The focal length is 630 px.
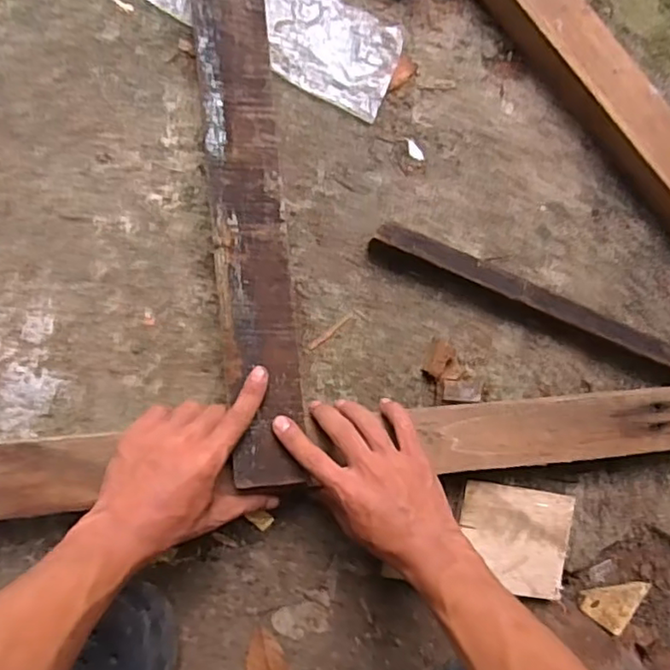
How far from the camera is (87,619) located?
0.359 m

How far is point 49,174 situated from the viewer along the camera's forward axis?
581 millimetres

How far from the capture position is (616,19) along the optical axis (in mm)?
663

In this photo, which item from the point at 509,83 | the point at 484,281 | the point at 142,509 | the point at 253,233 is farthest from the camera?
the point at 509,83

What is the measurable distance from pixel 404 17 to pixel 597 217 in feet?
0.866

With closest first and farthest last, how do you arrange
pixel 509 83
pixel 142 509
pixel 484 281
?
pixel 142 509, pixel 484 281, pixel 509 83

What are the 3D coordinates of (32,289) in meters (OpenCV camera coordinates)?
(-0.257, -0.033, 0.568)

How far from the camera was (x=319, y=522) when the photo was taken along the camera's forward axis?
1.854 ft

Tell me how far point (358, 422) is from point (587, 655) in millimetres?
354

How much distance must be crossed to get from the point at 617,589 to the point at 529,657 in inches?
12.35

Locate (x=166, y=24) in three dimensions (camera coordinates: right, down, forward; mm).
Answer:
(-147, -268, 615)

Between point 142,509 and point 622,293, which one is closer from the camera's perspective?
point 142,509

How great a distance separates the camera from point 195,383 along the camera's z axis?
0.566 metres

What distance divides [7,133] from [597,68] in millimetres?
529

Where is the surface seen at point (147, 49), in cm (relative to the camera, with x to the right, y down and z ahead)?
(-16.2, -24.4, 60.9)

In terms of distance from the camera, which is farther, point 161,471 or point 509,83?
point 509,83

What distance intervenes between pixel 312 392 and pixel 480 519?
7.77 inches

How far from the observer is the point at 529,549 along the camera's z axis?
1.856 ft

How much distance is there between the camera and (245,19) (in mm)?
555

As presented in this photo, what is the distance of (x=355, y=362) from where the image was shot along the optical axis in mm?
592

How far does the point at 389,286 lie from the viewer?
606mm

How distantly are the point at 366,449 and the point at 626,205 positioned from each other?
1.243 ft

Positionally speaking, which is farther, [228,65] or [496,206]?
[496,206]
